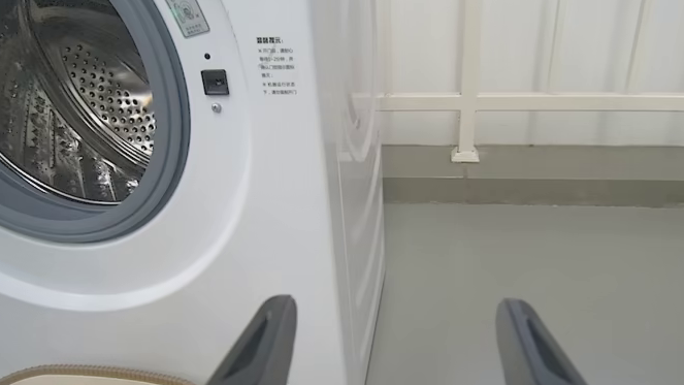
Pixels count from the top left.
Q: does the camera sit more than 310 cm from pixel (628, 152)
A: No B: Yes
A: A: No
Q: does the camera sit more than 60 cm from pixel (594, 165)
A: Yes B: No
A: A: Yes
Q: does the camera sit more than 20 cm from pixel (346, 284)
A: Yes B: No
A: A: Yes
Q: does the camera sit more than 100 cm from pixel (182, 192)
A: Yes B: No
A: B: No
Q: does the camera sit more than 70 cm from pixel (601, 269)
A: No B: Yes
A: B: Yes
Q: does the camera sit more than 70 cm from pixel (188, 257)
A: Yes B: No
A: B: No
